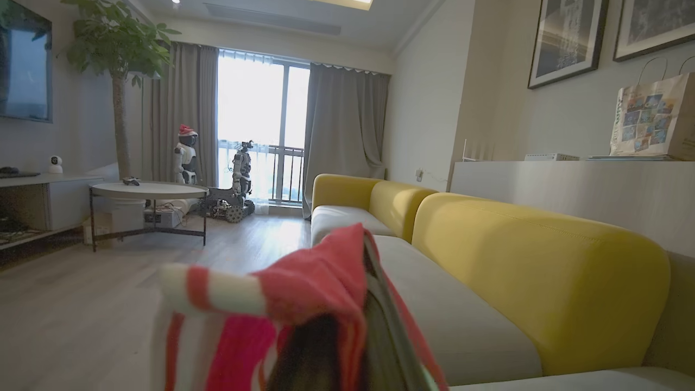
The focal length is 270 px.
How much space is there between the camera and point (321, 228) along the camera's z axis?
1814 mm

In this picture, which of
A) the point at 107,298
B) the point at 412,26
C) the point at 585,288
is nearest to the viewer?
the point at 585,288

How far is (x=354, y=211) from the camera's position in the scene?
244.3 cm

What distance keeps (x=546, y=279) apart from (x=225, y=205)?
311.1 centimetres

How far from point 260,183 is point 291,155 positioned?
1.910 feet

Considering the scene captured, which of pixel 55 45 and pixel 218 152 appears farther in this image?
pixel 218 152

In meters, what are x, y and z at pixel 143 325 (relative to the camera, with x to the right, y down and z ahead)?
(-0.881, 0.563, 1.152)

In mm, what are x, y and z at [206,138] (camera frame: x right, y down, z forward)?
(-1765, -719, 3410)

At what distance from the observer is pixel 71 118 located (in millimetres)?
2141

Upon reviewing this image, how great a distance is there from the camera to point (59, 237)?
2.026m

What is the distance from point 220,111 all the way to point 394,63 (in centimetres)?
243.3

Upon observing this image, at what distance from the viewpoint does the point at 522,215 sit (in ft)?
3.043

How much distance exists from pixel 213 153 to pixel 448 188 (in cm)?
289.5

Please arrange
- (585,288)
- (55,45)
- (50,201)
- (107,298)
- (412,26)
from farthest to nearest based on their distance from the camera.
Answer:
(412,26), (55,45), (50,201), (107,298), (585,288)

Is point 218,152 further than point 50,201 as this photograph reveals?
Yes

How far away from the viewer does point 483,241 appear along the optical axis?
3.303 ft

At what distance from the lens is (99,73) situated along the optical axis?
89.38 inches

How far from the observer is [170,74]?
3.233 m

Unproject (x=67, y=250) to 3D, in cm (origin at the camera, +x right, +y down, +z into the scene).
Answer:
(-196.8, 38.5, 184.5)

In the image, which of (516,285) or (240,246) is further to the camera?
(240,246)

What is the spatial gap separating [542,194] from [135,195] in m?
2.398

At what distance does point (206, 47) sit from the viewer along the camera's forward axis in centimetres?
335.1

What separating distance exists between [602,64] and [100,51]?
3441mm
